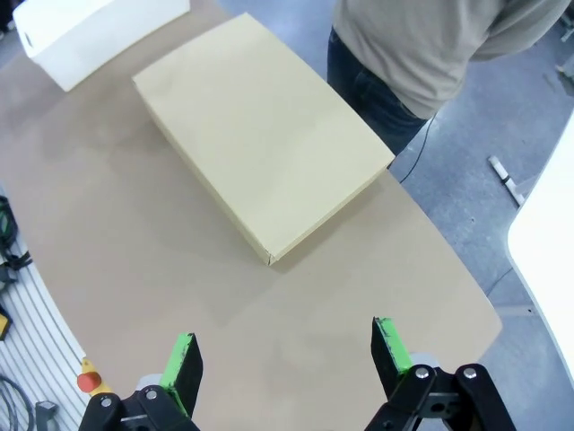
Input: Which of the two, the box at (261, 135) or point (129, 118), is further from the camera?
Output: Point (129, 118).
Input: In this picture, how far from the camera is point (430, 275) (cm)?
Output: About 51.0 centimeters.
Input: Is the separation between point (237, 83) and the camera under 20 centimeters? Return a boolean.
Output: False
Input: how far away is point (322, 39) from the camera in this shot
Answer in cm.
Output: About 177.0 centimeters.
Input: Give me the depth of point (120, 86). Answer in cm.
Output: About 54.5 centimeters.
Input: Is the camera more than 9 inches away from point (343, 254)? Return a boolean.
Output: True
